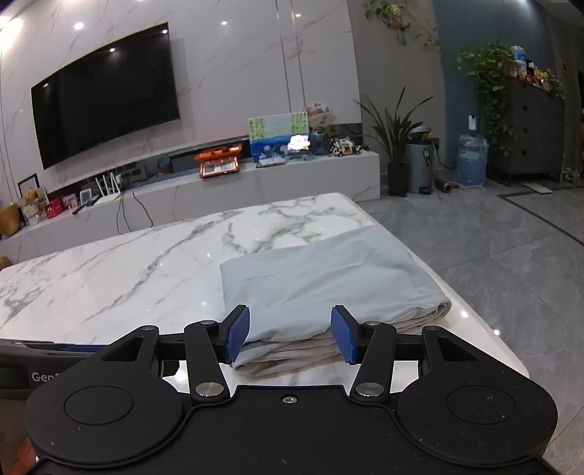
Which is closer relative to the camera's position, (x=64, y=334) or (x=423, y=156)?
(x=64, y=334)

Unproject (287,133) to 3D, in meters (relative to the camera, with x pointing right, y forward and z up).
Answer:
(-0.027, 1.650, 0.723)

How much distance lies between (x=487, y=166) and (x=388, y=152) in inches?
44.57

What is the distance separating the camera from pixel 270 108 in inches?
62.72

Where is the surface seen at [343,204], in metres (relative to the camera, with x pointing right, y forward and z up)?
(0.114, 0.595, 0.093)

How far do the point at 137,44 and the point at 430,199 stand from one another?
215.5cm

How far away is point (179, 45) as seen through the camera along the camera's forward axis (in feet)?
4.194

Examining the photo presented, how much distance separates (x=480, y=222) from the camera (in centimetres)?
130.6

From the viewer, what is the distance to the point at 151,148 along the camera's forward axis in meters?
1.577

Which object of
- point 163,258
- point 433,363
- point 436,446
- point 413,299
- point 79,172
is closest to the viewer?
point 436,446

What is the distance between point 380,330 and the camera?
9.1 centimetres

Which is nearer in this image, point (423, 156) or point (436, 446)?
point (436, 446)

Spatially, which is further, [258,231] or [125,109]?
[125,109]

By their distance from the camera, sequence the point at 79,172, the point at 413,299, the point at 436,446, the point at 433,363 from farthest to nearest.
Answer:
1. the point at 79,172
2. the point at 413,299
3. the point at 433,363
4. the point at 436,446

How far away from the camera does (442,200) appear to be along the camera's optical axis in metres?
1.627

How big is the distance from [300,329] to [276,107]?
1681 mm

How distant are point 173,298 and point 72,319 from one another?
0.640 feet

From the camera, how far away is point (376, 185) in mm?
1672

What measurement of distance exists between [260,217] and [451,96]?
208.8cm

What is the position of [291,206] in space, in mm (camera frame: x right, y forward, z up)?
(0, 619, 90)

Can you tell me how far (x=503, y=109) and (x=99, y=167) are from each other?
3184 millimetres

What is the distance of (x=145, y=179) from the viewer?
166.3cm

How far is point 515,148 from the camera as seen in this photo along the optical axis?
1.643 meters
